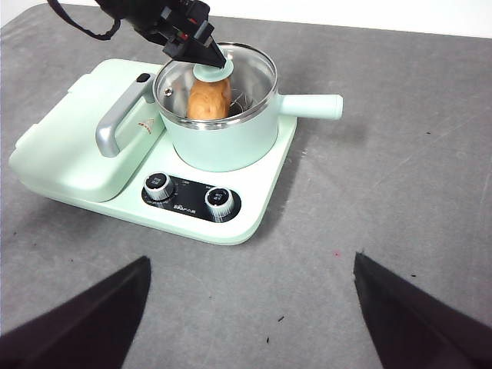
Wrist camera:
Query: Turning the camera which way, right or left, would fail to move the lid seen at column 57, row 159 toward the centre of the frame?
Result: right
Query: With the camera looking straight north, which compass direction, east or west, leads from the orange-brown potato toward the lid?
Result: west
